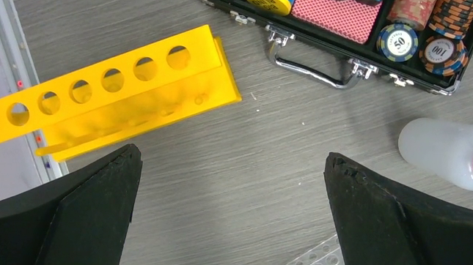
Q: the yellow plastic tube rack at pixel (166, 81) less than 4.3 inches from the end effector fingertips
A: Nope
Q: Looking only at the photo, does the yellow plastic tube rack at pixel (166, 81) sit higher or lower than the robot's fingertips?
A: Higher
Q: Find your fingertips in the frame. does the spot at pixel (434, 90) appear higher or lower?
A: Higher
